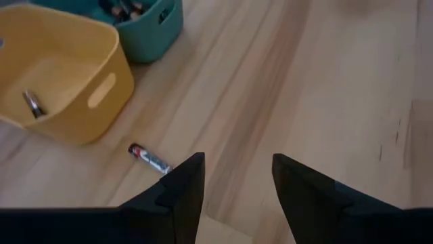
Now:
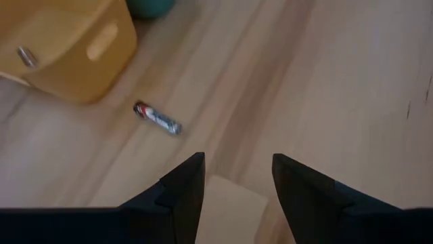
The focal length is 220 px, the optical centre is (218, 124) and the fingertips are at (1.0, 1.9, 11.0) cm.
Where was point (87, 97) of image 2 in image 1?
[86, 141]
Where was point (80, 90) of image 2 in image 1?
[79, 135]
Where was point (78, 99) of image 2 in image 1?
[78, 143]
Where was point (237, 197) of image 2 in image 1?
[225, 237]
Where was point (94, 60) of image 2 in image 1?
[93, 108]
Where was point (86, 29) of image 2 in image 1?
[87, 84]
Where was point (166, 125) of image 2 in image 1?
[158, 167]
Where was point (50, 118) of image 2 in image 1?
[49, 159]
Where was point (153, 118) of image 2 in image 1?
[147, 160]
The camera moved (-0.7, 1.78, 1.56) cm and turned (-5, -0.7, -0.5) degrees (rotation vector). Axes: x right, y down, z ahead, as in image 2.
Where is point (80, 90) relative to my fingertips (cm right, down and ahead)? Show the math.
Match in image 1: (79, 135)
Lens distortion: small
Without the rotation = (79, 135) rotated by (5, 0.7, 0.5) degrees = (83, 115)
Parallax in y = 115 - 90 = 25 px
Pixels from centre = 115 - 124 = -9 px
Depth = (focal length * move down - pixels from centre * move ahead) / parallax = (220 * 1.78 - (-9) * 1.56) / 25 = (391.6 - (-14.04)) / 25 = 405.64 / 25 = 16.2 cm
Right of the camera = (x - centre x) * depth / focal length = (80 - 218) * 16.2 / 220 = -10.2 cm
Down from the camera = (y - centre y) * depth / focal length = (90 - 124) * 16.2 / 220 = -2.5 cm
From the fingertips = (right, down, depth) - fingertips = (-10.2, -2.5, 16.2) - (1.0, 1.9, 11.0) = (-11.2, -4.4, 5.2) cm
Between the fingers? no
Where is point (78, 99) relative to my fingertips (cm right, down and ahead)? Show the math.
Match in image 1: (78, 143)
Lens distortion: small
Without the rotation = (78, 143) rotated by (5, 0.7, 0.5) degrees = (82, 122)
Parallax in y = 122 - 99 = 23 px
Pixels from centre = 122 - 124 = -2 px
Depth = (focal length * move down - pixels from centre * move ahead) / parallax = (220 * 1.78 - (-2) * 1.56) / 23 = (391.6 - (-3.12)) / 23 = 394.72 / 23 = 17.2 cm
Right of the camera ≈ -11.1 cm
Down from the camera ≈ -1.9 cm
From the fingertips = (right, down, depth) - fingertips = (-11.1, -1.9, 17.2) - (1.0, 1.9, 11.0) = (-12.1, -3.8, 6.2) cm
Between the fingers? no
